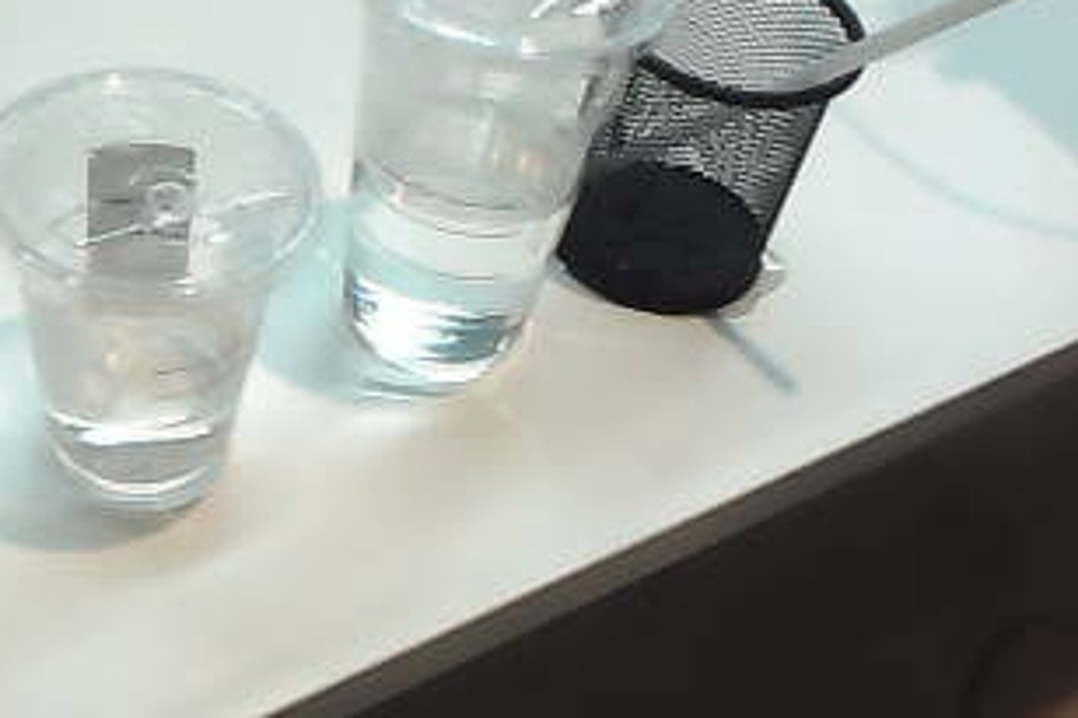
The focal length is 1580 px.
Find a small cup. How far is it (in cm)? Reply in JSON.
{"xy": [145, 194], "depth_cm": 44.5}
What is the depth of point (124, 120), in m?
0.456
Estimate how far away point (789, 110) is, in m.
0.525
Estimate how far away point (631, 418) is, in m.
0.549
